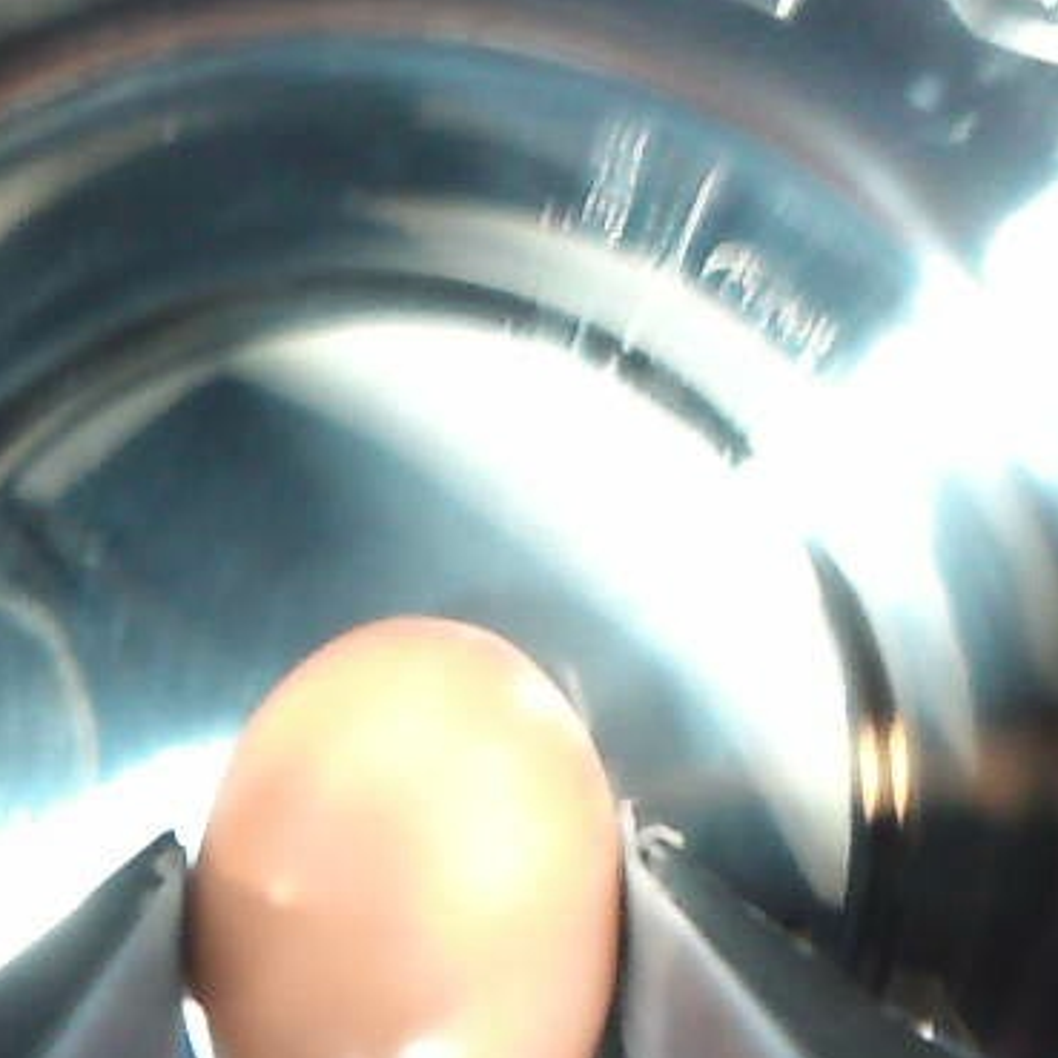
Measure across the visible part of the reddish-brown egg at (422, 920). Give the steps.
Actual size ≈ 3.9 cm
Opposite edges: (193, 920), (617, 920)
Apparent size = 617 - 193 = 424 px
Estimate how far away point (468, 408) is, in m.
0.17
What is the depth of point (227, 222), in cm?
15.4
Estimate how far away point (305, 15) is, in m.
0.13
